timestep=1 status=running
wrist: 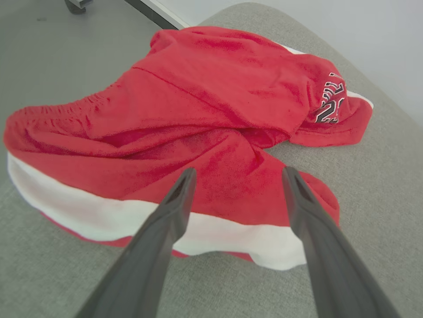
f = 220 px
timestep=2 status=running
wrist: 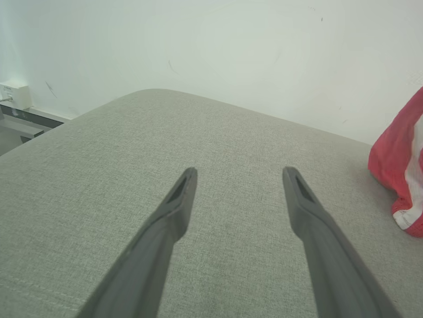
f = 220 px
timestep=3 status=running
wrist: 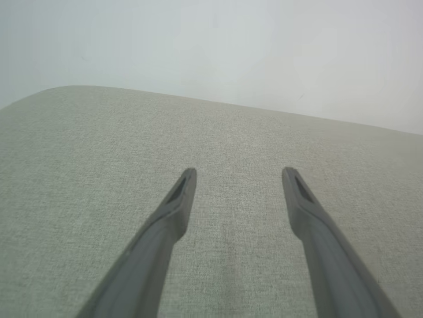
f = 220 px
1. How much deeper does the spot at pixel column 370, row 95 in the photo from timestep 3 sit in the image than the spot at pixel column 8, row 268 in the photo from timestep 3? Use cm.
My estimate is 43.0 centimeters.
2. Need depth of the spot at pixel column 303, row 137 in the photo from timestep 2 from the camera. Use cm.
Approximately 42.4 centimeters.
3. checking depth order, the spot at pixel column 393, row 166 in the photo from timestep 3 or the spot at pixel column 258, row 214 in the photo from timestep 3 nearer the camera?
The spot at pixel column 258, row 214 in the photo from timestep 3 is closer to the camera.
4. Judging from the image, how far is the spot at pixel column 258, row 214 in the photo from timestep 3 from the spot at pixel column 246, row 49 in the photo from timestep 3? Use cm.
I'd say 48.4 centimeters.
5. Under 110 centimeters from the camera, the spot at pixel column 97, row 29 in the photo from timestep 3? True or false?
True
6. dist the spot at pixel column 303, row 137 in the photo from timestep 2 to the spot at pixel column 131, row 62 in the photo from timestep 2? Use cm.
They're about 62.0 centimeters apart.
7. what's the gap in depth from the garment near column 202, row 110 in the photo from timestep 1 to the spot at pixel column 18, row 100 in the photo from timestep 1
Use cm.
30.3 centimeters behind.
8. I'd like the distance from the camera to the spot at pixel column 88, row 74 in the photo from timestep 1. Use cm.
About 54.4 centimeters.
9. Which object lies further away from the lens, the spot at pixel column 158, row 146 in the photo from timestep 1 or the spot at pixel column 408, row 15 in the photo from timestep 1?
Probably the spot at pixel column 408, row 15 in the photo from timestep 1.
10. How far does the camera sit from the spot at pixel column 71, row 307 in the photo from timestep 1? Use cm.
About 13.8 centimeters.
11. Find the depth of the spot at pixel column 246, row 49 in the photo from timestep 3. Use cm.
Somewhere near 54.9 centimeters.
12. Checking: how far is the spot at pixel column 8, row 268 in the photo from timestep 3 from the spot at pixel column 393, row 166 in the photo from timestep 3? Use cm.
Roughly 46.4 centimeters in a straight line.
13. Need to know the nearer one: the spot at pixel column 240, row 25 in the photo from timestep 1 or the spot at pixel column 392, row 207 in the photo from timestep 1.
The spot at pixel column 392, row 207 in the photo from timestep 1 is closer to the camera.
